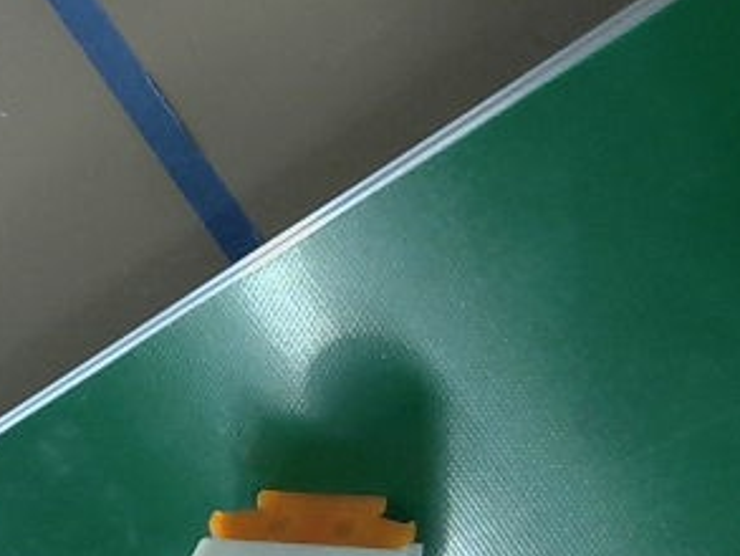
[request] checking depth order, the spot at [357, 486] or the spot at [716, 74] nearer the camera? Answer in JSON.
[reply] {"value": "spot at [716, 74]"}
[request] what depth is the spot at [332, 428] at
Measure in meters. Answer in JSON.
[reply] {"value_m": 0.217}
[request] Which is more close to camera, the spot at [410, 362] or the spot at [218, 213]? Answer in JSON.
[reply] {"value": "spot at [410, 362]"}
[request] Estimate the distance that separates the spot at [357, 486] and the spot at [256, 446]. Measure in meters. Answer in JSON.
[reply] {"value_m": 0.020}
